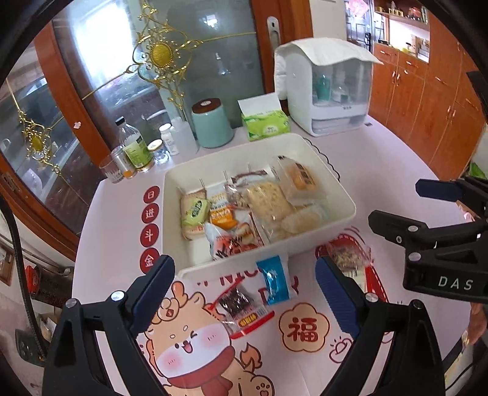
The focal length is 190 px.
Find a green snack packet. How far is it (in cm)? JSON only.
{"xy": [197, 215], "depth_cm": 36.6}
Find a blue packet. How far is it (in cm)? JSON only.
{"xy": [273, 268], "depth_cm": 27.5}
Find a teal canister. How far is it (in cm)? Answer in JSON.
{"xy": [214, 132], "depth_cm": 50.8}
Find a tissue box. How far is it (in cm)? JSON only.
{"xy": [265, 118], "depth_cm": 50.0}
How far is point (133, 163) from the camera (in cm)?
51.9
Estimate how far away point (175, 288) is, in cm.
31.3
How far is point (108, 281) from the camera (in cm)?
33.4
